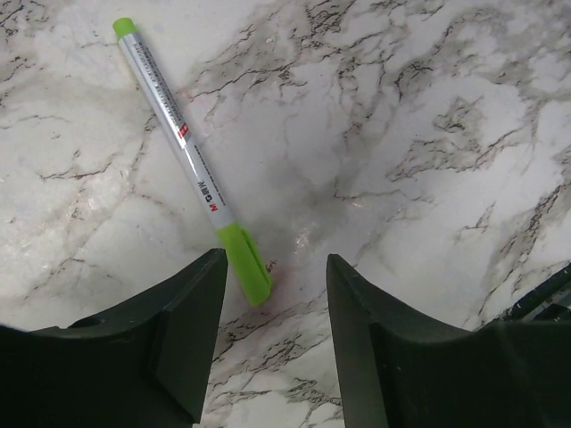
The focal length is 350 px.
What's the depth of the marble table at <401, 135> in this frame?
around 19.3 centimeters
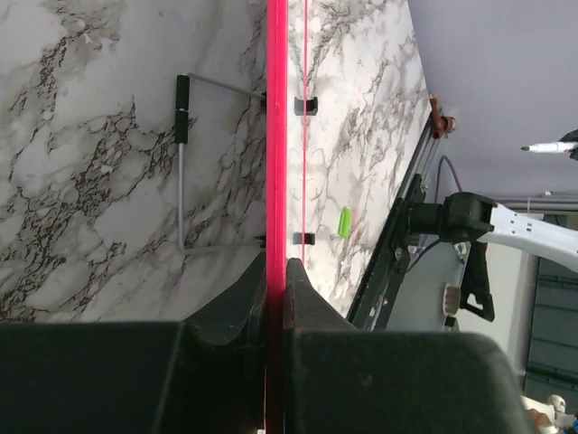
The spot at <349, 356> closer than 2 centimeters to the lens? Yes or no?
no
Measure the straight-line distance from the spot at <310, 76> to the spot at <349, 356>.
around 44.8 centimeters
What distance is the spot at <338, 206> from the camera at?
around 50.9 centimeters
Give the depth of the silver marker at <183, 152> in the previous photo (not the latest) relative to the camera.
around 16.6 centimeters
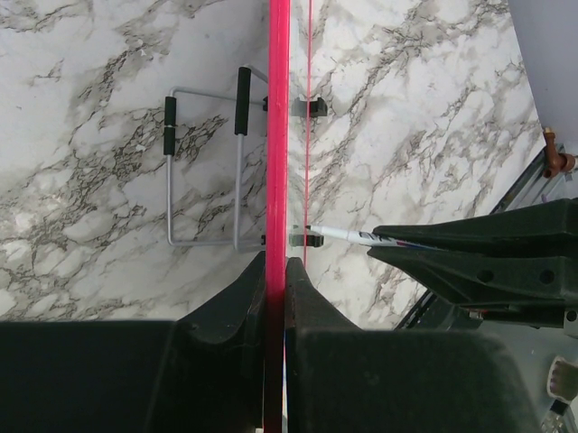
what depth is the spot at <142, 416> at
around 3.0 centimeters
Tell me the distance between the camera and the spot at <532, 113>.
around 67.1 centimeters
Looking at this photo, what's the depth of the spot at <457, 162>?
around 56.6 centimeters
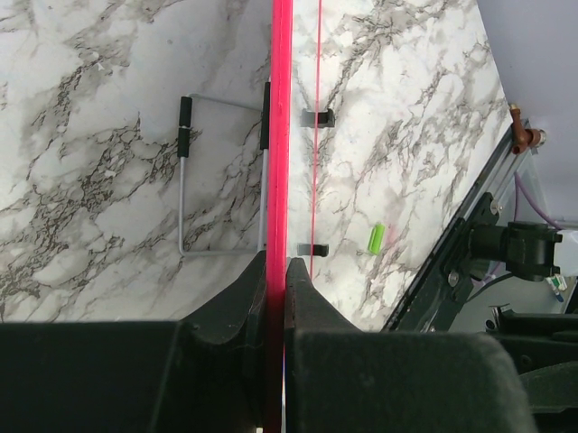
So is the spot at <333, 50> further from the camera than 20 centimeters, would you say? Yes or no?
yes
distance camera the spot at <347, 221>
around 46.4 centimeters
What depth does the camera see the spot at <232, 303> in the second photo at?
around 9.0 centimeters
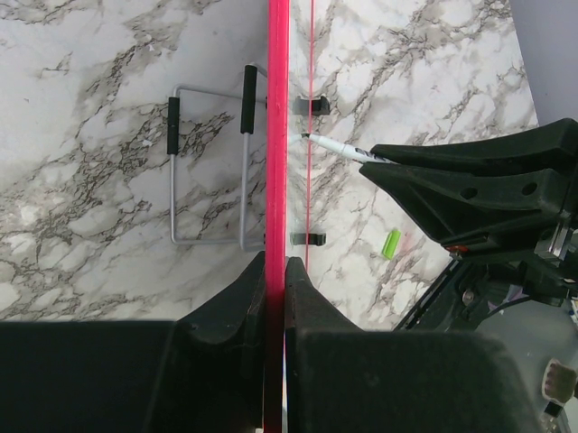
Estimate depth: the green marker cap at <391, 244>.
around 50.4 centimeters
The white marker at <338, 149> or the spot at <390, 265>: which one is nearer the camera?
the white marker at <338, 149>
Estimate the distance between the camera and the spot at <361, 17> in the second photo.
around 52.7 centimeters
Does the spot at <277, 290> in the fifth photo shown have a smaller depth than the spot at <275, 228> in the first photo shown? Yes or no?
yes
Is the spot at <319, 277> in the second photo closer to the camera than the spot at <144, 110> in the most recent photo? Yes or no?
no
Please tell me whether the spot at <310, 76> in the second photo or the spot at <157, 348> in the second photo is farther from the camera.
the spot at <310, 76> in the second photo
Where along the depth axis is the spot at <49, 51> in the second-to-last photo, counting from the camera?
around 26.6 centimeters
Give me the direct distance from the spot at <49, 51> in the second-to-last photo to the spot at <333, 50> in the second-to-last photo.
around 29.7 centimeters
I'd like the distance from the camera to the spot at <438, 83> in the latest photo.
around 52.8 centimeters
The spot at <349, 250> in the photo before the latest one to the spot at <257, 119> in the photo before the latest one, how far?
around 20.9 centimeters
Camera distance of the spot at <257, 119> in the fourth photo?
around 37.5 centimeters
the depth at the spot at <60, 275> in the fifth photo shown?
around 30.3 centimeters
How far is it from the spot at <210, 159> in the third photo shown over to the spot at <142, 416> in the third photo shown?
around 35.0 centimeters
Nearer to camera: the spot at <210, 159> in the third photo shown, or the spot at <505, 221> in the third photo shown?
the spot at <505, 221> in the third photo shown
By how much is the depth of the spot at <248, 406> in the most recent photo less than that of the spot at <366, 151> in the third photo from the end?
39.7 centimeters
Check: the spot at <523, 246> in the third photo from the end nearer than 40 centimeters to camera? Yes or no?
yes
